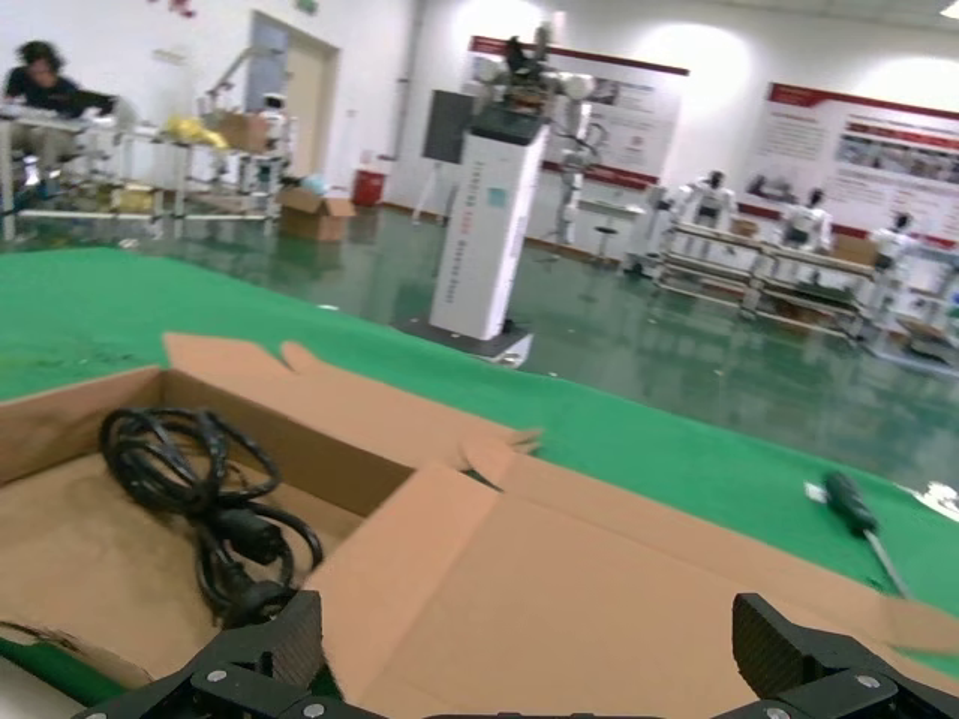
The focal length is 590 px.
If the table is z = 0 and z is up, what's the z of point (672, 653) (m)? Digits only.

0.048

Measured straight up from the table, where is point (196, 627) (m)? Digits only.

0.000

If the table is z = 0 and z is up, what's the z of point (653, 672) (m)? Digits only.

0.047

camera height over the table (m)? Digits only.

0.245

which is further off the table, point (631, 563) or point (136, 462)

point (631, 563)

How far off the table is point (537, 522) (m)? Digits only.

0.053

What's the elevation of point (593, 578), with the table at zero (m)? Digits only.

0.051

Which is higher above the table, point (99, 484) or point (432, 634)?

point (432, 634)

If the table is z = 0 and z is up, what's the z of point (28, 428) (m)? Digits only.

0.034

